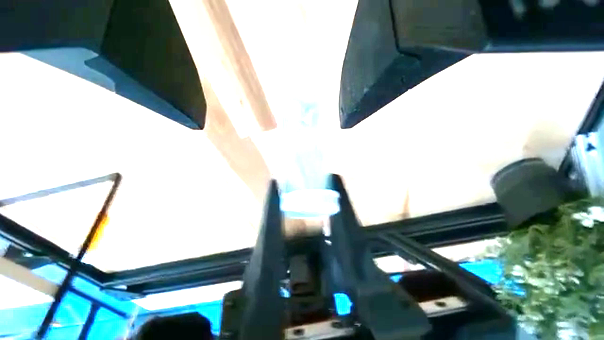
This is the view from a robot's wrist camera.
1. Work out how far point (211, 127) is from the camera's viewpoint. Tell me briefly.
Roughly 12.7in from the viewpoint.
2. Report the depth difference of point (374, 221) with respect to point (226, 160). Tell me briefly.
Close to 4.2in.
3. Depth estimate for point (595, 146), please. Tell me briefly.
Its depth is about 13.7in.
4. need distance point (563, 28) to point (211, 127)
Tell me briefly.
Looks like 12.3in.
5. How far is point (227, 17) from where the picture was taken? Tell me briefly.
Depth: 9.5in.
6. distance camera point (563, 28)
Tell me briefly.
It's 1.4in away.
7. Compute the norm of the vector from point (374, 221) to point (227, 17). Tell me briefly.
Approximately 13.7in.
